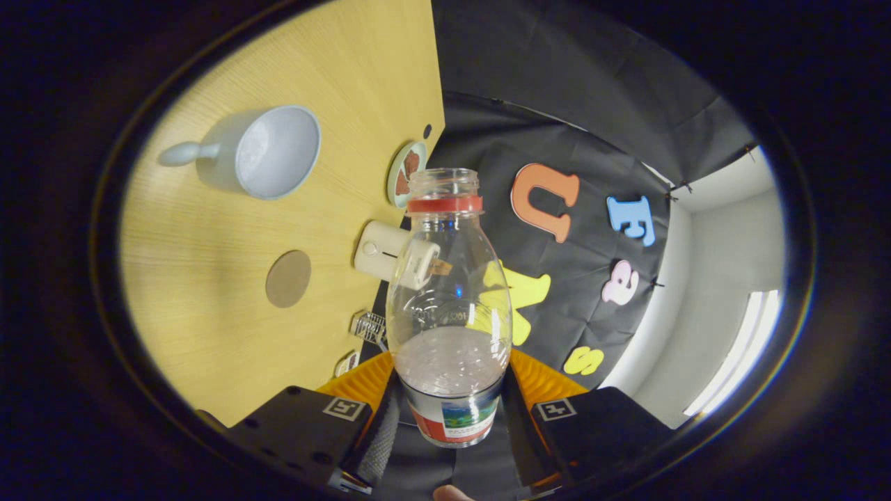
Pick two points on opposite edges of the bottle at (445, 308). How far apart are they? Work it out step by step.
Actual size: about 5.8 cm
Edge pixels: (386, 308), (510, 308)
Size in the image = 510 - 386 = 124 px
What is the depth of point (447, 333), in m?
0.092
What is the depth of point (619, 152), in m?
0.830
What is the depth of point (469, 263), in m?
0.095
